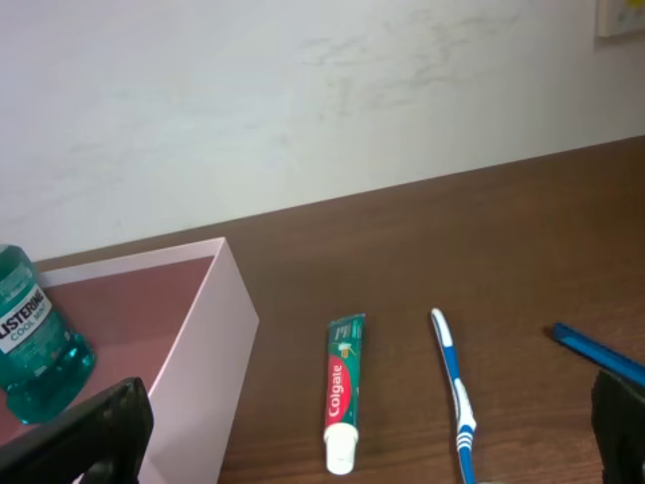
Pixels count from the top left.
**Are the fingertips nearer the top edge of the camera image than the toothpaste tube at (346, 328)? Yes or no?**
No.

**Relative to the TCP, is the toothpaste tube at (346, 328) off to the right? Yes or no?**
No.

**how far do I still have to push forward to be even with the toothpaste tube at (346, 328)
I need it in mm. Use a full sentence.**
For the fingertips to be even with the toothpaste tube at (346, 328), the arm must advance 225 millimeters.

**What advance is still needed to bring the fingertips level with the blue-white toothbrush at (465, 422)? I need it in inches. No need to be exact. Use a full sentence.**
In the pointing direction, the distance still to close between the jaws and the blue-white toothbrush at (465, 422) is 5 inches.

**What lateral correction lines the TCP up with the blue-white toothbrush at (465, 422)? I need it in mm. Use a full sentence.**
Measured left/right from the fingertips, the blue-white toothbrush at (465, 422) sits 63 millimeters to the right.

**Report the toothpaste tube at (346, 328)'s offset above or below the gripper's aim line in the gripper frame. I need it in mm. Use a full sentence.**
For the arm to point straight at the toothpaste tube at (346, 328), its up/down shift in the gripper's own frame is 144 millimeters down.

